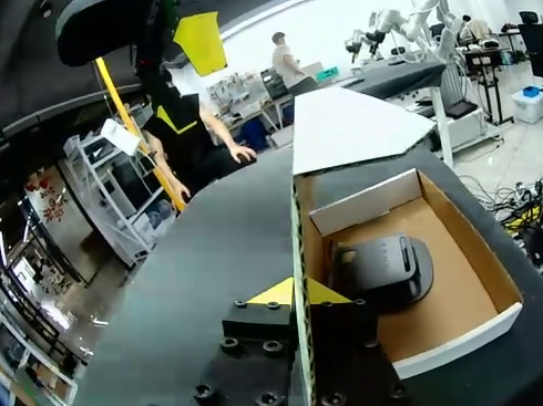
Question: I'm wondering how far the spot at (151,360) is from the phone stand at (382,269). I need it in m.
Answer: 0.31 m

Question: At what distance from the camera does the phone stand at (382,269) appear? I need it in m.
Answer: 0.16 m

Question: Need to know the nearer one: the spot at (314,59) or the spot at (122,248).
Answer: the spot at (122,248)

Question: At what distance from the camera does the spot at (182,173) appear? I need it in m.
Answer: 1.55 m

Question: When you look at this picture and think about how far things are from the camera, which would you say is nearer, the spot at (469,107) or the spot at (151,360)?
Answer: the spot at (151,360)

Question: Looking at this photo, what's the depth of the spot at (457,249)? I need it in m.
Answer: 0.16 m

